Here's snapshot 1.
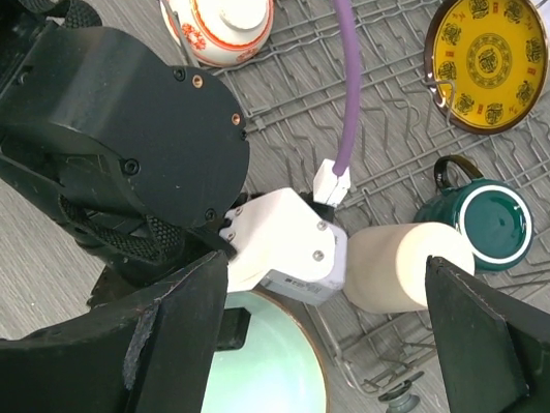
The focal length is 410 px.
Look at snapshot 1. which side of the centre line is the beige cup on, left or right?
right

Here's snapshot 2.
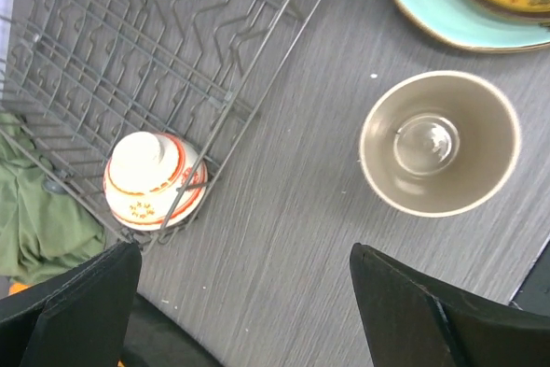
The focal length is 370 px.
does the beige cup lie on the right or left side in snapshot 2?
right

